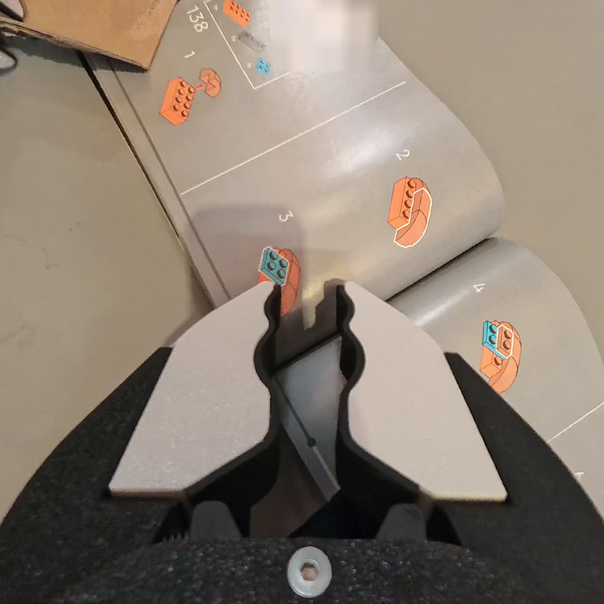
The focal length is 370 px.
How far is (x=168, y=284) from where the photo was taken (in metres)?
0.172

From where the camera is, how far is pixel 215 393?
0.082 m

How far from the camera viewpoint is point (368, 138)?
0.162 meters

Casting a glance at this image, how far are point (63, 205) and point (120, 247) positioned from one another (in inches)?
1.28

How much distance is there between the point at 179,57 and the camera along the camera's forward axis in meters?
0.184

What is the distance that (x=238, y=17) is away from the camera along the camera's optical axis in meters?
0.189

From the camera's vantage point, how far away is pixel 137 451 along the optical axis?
0.069m

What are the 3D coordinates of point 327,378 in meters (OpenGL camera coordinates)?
(0.010, -0.030, -0.147)

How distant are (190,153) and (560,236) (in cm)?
18.3

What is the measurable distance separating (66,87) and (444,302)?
0.201m

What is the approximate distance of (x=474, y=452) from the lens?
69mm

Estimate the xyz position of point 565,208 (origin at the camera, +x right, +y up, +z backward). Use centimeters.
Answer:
(13.3, 4.7, -18.7)

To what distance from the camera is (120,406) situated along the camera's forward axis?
0.078 m

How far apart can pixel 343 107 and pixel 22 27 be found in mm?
139

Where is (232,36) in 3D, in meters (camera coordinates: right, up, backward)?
(-0.034, 0.129, -0.187)

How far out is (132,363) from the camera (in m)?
0.166
